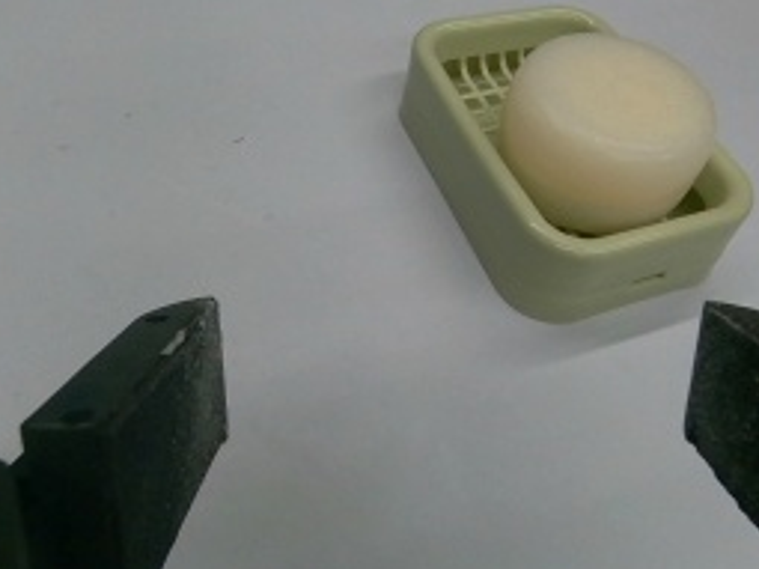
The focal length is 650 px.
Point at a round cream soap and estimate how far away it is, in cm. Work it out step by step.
Location: (605, 129)
Opposite edges: (512, 75), (686, 191)
Size in the image = √((686 − 512)² + (191 − 75)²) = 209 px
Physical size ≈ 6.4 cm
Distance = focal length × physical size ÷ size in the image = 650 × 6.4 ÷ 209 = 19.9 cm
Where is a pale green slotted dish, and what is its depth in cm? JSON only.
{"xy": [474, 213], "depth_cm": 21.6}
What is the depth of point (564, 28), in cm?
25.9
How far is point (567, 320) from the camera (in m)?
0.210
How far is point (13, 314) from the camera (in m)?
0.192
